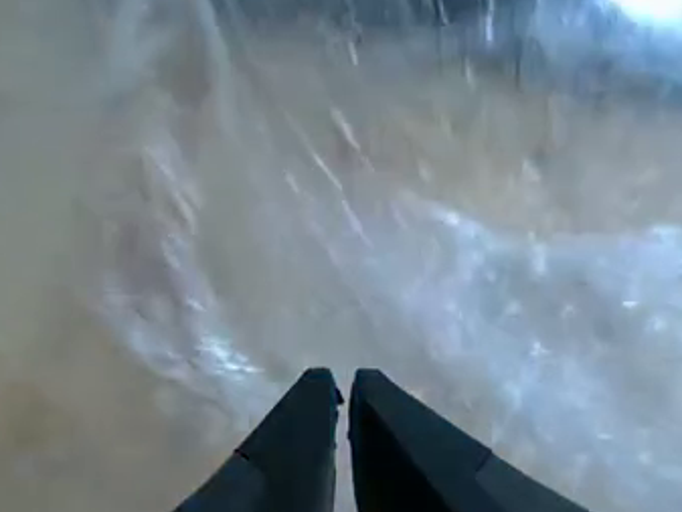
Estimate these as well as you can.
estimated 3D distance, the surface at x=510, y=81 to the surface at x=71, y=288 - 223 mm
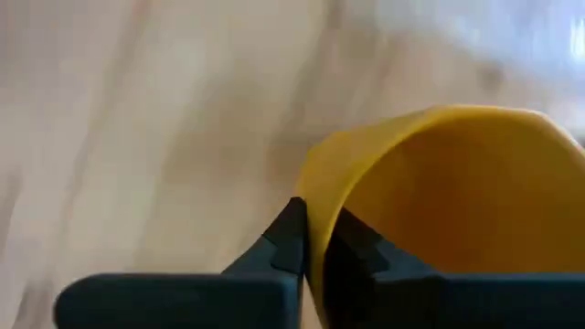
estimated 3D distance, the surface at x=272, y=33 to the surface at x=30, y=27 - 107 mm
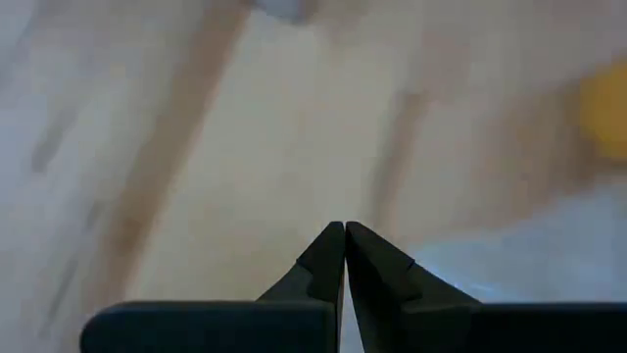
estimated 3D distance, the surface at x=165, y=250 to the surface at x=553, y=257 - 231 mm
